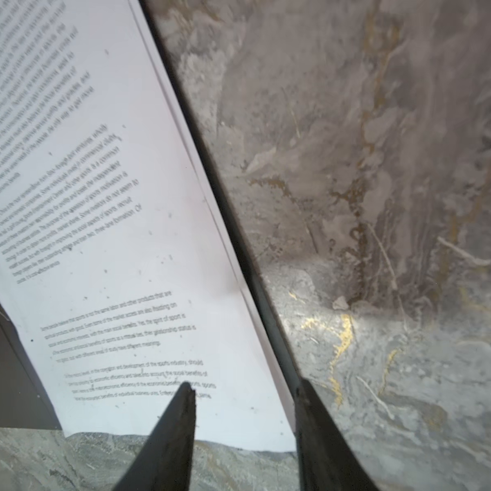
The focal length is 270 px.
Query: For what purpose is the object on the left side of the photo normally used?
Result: Reading printed text
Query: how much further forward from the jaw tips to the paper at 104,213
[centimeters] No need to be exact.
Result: About 8 centimetres
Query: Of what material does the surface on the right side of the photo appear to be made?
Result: Marble or a marble-like material
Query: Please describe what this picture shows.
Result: The picture shows printed white pages lying at an angle on a grey, marble-patterned surface with gold-coloured veining, with two dark gripper fingers visible at the bottom edge.
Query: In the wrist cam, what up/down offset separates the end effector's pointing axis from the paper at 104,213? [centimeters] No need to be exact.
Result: Up 3 centimetres
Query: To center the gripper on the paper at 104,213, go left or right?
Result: Left
